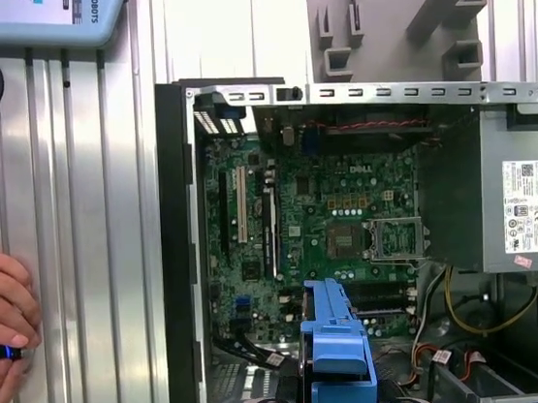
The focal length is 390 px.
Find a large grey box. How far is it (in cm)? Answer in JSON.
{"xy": [496, 182], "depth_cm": 32.1}
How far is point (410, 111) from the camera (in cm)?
31.2
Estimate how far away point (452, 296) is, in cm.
47.6
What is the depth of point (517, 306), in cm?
43.5
